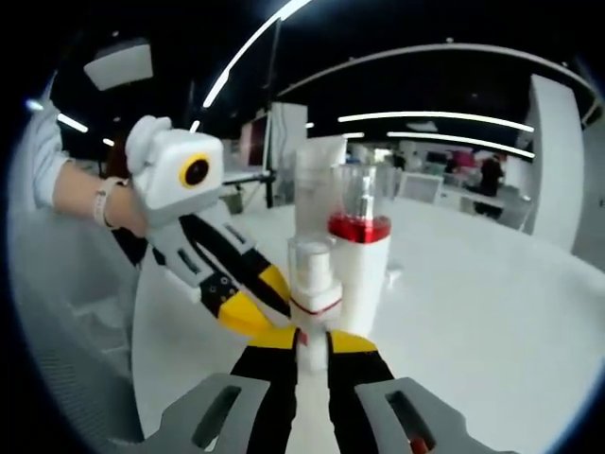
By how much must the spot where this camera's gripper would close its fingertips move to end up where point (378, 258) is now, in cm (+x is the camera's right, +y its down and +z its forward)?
(3.3, -4.1, 0.4)

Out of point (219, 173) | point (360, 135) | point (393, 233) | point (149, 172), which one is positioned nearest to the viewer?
point (149, 172)

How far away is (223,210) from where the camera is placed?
0.575 feet

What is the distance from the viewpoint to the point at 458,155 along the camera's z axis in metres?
2.868

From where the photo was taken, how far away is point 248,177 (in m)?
0.709

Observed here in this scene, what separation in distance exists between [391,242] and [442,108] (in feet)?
13.274

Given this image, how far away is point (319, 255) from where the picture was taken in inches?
4.23

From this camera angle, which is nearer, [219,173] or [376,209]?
[376,209]

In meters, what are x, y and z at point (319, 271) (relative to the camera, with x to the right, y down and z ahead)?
(0.003, 0.019, 0.110)

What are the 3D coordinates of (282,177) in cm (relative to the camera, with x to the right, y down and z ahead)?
(-69.5, -133.8, 433.1)

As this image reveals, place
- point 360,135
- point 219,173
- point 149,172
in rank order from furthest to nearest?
point 360,135, point 219,173, point 149,172

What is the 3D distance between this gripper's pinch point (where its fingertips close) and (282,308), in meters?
0.046

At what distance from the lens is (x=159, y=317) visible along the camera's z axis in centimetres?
18.9

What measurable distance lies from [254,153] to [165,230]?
75.3cm

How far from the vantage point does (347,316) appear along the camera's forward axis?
14.5cm

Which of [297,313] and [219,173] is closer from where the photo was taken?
[297,313]

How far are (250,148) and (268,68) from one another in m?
0.395

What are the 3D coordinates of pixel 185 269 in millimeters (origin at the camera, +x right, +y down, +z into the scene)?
(-90, 23, 120)

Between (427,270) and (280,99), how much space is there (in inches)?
197.98

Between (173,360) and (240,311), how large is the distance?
0.391 ft

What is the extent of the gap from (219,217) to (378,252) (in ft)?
0.451

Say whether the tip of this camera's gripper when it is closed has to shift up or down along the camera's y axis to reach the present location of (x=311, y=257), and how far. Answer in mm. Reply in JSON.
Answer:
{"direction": "up", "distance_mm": 44}

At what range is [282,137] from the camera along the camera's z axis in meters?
4.085

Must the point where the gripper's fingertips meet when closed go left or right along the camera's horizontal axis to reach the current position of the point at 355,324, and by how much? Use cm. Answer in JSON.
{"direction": "right", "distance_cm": 2.3}

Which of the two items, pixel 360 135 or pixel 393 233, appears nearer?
pixel 393 233

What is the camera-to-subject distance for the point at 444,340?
0.166 m

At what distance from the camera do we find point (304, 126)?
13.561 ft
